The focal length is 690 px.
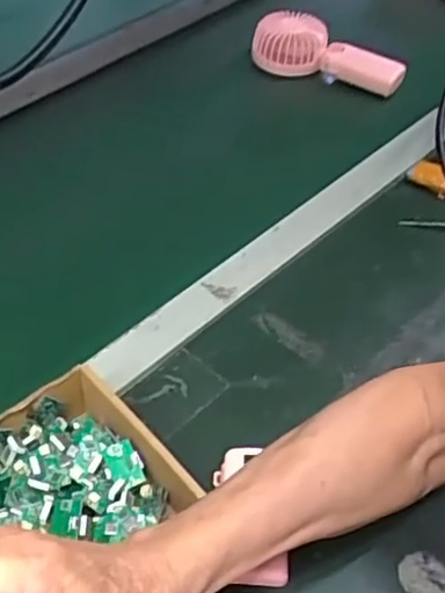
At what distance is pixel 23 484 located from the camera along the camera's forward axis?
0.430 metres

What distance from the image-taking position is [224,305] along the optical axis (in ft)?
1.921

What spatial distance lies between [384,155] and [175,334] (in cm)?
29.8

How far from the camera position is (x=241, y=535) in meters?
0.343

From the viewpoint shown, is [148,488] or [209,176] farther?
[209,176]

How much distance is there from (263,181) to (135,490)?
43.8 centimetres

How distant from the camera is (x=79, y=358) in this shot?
2.408 feet

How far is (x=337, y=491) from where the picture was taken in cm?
38.4

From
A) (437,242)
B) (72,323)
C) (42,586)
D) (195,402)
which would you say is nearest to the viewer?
(42,586)

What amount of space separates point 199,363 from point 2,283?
0.869ft

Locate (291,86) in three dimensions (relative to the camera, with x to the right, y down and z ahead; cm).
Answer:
(7.7, -23.8, 82.7)

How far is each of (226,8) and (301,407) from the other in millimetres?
625

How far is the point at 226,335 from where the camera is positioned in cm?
55.9

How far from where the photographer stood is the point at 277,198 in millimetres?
804

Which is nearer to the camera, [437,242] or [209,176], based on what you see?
[437,242]

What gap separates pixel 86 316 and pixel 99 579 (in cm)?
48.4

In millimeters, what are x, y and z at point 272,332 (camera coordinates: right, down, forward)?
(40, 30, 564)

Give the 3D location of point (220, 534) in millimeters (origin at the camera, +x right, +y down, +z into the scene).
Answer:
(-1, 119, 338)

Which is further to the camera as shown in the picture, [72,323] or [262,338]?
[72,323]

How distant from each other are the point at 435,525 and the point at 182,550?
0.668 feet

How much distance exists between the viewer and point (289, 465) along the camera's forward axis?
14.95 inches

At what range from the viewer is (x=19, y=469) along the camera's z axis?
436 millimetres

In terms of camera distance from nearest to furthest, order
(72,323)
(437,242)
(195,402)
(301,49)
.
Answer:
(195,402) → (437,242) → (72,323) → (301,49)
